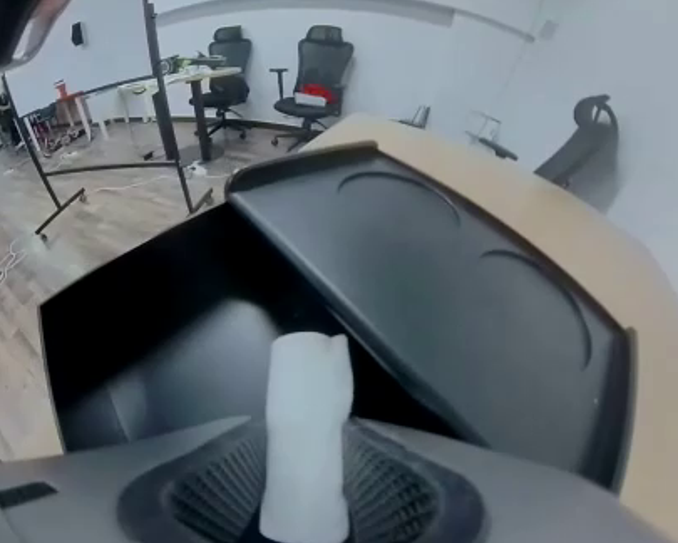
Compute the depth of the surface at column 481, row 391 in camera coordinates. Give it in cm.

around 9.6 cm

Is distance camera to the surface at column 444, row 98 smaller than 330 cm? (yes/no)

yes

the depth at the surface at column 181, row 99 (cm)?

around 266.1 cm

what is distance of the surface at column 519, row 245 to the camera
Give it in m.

around 0.161 m

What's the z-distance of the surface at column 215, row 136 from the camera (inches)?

around 100.0 in

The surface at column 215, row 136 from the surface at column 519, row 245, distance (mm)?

around 3232 mm

